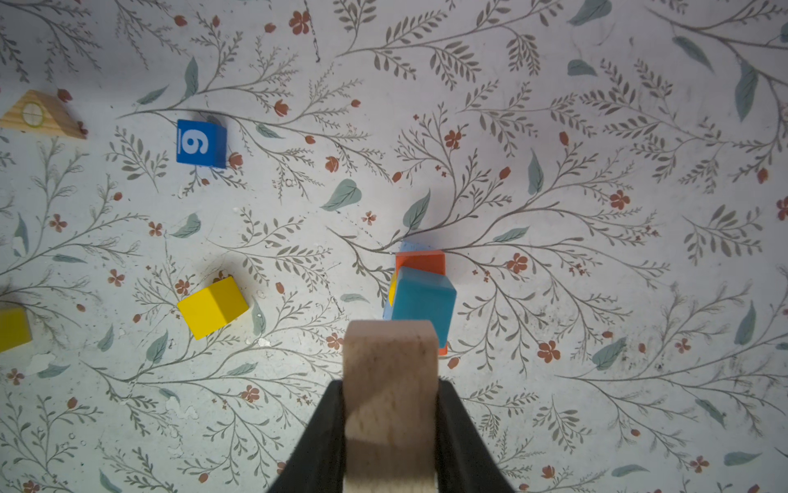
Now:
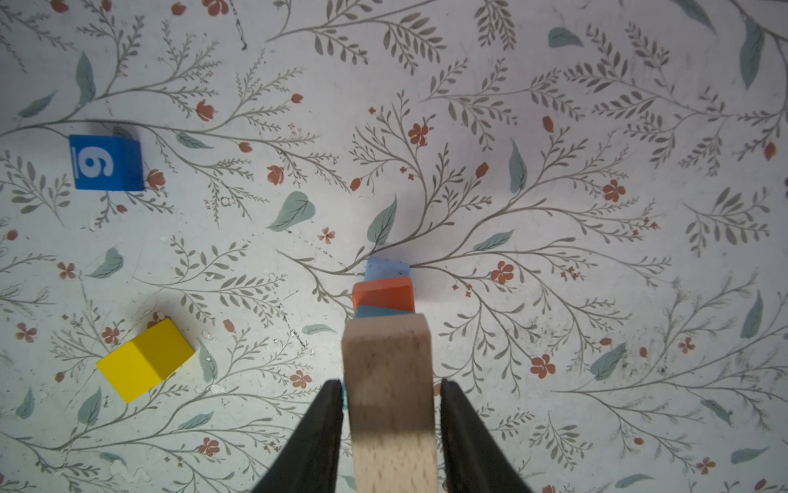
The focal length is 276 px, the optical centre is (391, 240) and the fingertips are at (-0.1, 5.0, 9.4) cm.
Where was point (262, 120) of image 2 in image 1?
[326, 119]
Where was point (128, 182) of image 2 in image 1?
[216, 160]
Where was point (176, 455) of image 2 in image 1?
[222, 398]
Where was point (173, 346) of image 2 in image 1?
[233, 301]
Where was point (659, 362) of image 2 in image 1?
[656, 359]
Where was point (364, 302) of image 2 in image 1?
[397, 277]
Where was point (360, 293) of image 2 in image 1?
[394, 269]
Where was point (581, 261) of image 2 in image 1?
[588, 259]
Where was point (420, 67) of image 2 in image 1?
[458, 84]
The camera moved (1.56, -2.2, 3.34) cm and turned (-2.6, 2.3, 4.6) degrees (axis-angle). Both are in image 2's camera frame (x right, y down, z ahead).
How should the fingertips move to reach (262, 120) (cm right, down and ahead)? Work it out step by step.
Same point in image 1: (326, 119)
Lens distortion: small
With the camera's turn undone = (326, 119) rotated by (2.6, -2.3, -4.6) degrees = (302, 109)
Shift in x = 302 - 262 = 40 px
Pixels from centre = 302 - 391 = -89 px
Depth = (focal length × move right - pixels from centre × move ahead) / shift = (276 × 1.56 - (-89) × 3.34) / 40 = (430.56 - (-297.26)) / 40 = 727.82 / 40 = 18.2 cm
Right of the camera ≈ -8.5 cm
Down from the camera ≈ -7.4 cm
Offset = (right, down, depth) - fingertips = (-8.5, -7.4, 18.2) - (-0.1, 5.0, 9.4) = (-8.4, -12.4, 8.8) cm
Between the fingers? no
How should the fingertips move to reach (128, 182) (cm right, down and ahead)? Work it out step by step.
Same point in image 1: (216, 160)
Lens distortion: small
With the camera's turn undone = (216, 160) rotated by (2.6, -2.3, -4.6) degrees = (191, 159)
Shift in x = 191 - 128 = 63 px
Pixels from centre = 191 - 391 = -200 px
Depth = (focal length × move right - pixels from centre × move ahead) / shift = (276 × 1.56 - (-200) × 3.34) / 63 = (430.56 - (-668)) / 63 = 1098.56 / 63 = 17.4 cm
Right of the camera ≈ -16.7 cm
Down from the camera ≈ -3.4 cm
Offset = (right, down, depth) - fingertips = (-16.7, -3.4, 17.4) - (-0.1, 5.0, 9.4) = (-16.6, -8.4, 8.0) cm
Between the fingers? no
